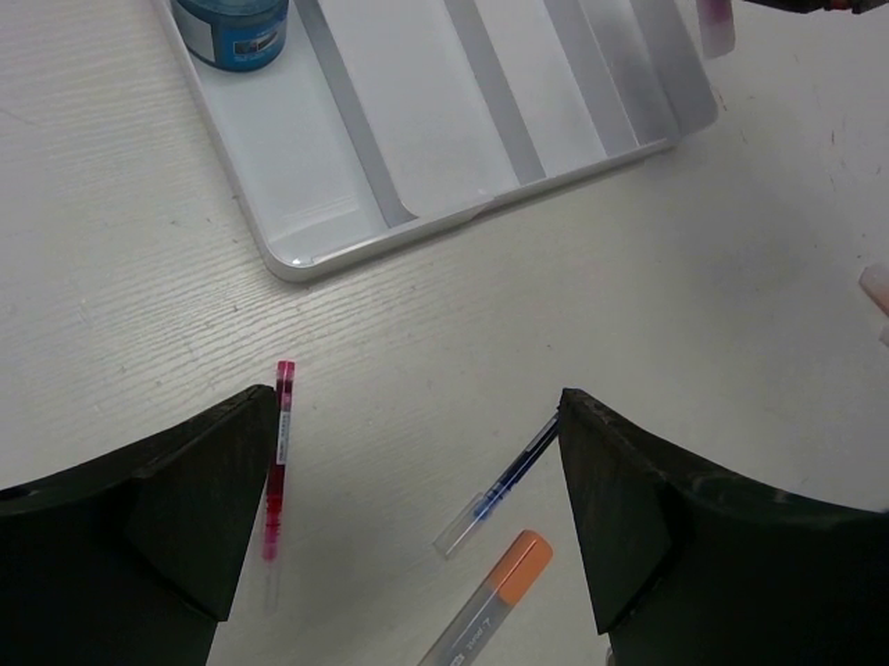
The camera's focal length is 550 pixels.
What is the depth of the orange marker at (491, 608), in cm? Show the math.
Real span ≈ 2.6 cm
Edges: (472, 593), (505, 619)
Span in the image = √((505 − 472)² + (619 − 593)²) = 42 px
Distance = focal length × real span / span in the image = 550 × 2.6 / 42 = 34.0 cm
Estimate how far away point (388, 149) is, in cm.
35.0
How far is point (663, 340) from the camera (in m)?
0.41
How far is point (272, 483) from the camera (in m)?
0.31
